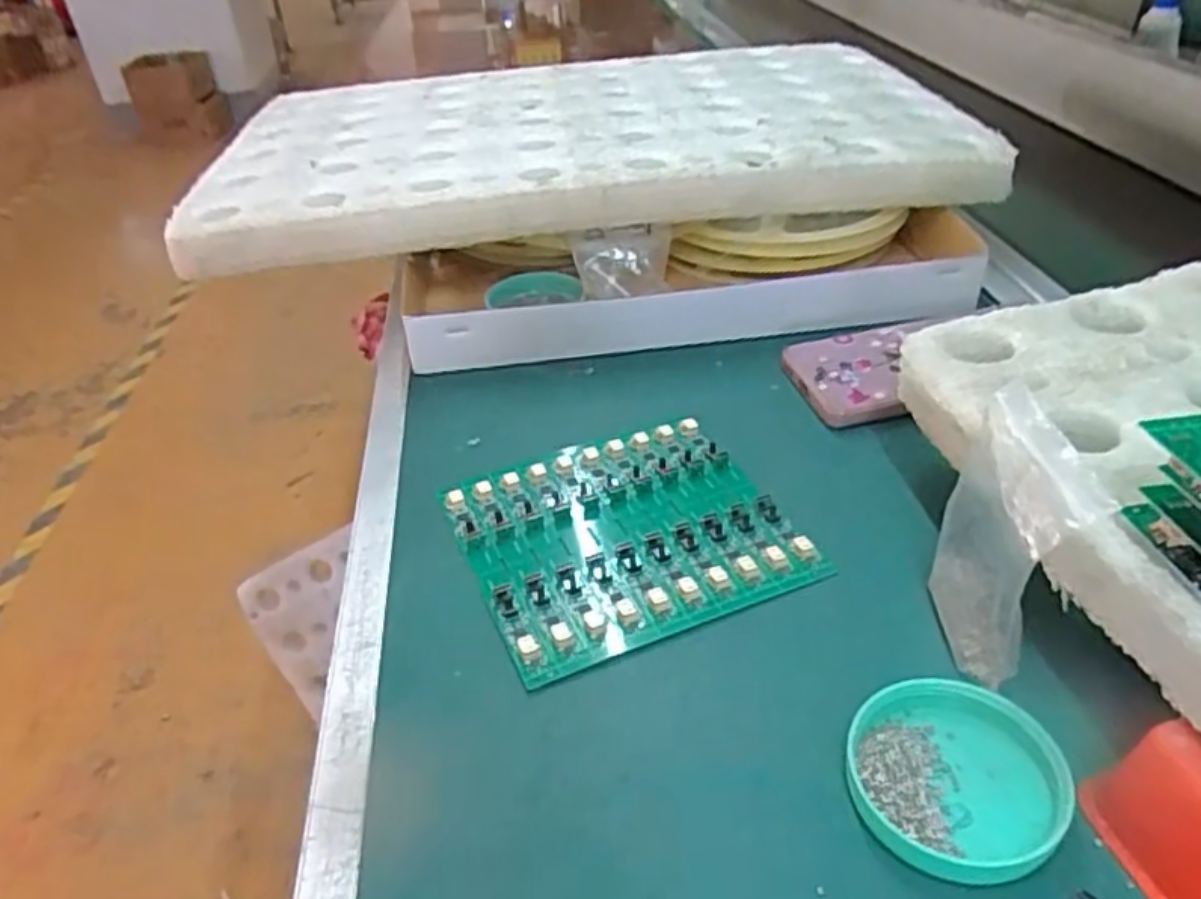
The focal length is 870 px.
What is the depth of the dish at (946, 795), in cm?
28.3
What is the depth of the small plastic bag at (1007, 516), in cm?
31.2
